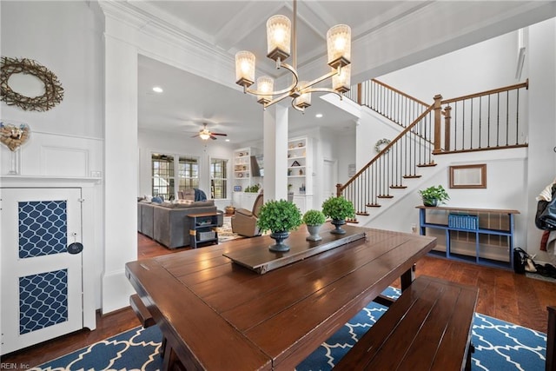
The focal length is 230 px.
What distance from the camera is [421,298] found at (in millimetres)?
1478

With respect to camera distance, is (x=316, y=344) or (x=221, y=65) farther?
(x=221, y=65)

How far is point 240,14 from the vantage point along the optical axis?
7.84 ft

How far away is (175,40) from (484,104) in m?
5.78

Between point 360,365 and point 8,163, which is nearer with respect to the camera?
point 360,365

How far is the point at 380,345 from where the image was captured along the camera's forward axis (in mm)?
1052

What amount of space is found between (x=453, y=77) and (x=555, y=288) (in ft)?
15.0

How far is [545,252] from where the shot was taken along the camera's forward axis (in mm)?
2988

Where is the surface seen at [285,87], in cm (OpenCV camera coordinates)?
(12, -164, 377)

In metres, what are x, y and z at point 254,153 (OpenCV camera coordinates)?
(-0.95, -1.27, 8.94)

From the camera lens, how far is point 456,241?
3.80 metres

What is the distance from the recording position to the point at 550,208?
8.50 feet

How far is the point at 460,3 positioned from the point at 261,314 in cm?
308

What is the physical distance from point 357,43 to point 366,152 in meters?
3.36

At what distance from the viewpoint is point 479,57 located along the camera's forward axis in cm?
482

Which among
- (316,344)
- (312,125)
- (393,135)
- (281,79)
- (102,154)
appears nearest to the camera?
(316,344)

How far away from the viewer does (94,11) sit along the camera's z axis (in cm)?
218

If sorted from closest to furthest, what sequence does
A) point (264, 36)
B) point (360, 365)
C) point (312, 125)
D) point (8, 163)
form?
point (360, 365) → point (8, 163) → point (264, 36) → point (312, 125)

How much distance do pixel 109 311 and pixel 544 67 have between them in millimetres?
5856

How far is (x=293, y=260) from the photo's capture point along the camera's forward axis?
1.29m

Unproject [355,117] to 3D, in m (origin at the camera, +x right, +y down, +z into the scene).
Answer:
(1.94, -1.69, 5.62)

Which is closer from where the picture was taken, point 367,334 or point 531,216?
point 367,334

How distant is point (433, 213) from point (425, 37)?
287 cm
